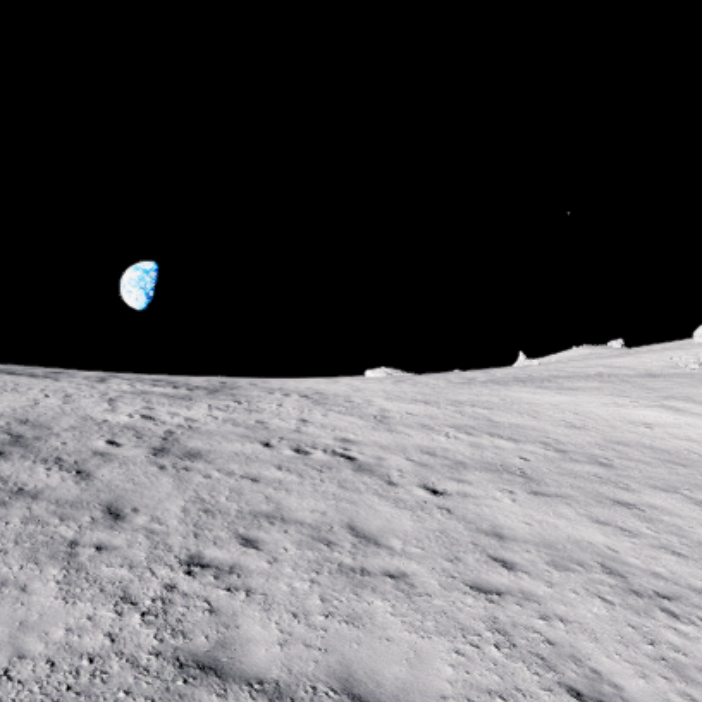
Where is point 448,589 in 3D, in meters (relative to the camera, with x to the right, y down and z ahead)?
(1.38, 3.41, 7.40)

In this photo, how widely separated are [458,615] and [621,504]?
6.61 metres

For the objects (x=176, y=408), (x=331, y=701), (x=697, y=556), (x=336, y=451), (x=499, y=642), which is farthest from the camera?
(x=176, y=408)

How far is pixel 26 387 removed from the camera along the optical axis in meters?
22.9

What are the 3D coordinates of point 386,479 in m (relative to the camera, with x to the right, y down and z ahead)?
(0.83, 3.01, 12.31)

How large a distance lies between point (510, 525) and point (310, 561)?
4211 mm

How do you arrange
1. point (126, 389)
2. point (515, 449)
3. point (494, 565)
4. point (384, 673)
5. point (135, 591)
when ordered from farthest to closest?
point (126, 389) → point (515, 449) → point (494, 565) → point (135, 591) → point (384, 673)

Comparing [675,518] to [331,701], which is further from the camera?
[675,518]

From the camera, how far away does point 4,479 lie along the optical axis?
407 inches

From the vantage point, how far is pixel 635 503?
458 inches

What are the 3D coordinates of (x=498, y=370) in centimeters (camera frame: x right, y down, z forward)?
(1129, 177, 4139)

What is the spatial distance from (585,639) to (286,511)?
5447 millimetres

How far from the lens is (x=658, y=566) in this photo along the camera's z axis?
28.3 feet

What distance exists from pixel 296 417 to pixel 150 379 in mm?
16479

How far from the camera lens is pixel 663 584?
26.3 ft

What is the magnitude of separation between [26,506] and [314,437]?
8184 millimetres

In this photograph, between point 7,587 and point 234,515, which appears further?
point 234,515

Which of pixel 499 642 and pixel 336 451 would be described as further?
pixel 336 451

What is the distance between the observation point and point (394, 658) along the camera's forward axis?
5736 mm

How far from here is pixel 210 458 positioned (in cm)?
1298

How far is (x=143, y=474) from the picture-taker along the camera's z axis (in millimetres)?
11348

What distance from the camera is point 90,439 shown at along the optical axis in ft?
45.8

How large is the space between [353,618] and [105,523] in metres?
4.45
